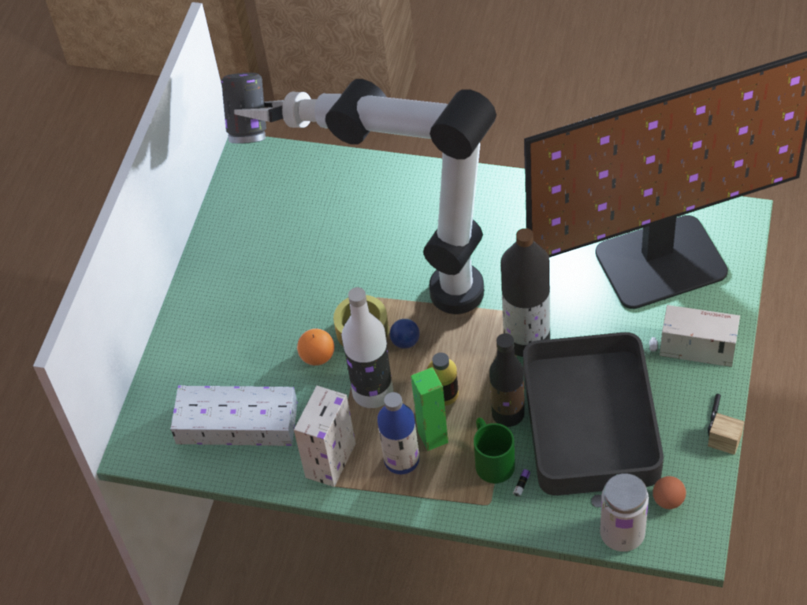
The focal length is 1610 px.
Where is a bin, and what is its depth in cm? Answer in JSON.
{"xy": [591, 412], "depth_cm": 292.4}
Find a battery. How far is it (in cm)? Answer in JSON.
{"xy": [522, 483], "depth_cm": 283.5}
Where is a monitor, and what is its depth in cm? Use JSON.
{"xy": [665, 176], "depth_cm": 290.0}
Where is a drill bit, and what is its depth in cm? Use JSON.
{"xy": [714, 411], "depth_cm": 289.8}
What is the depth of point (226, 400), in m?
2.938
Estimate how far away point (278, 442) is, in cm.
292.5
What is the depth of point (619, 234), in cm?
299.3
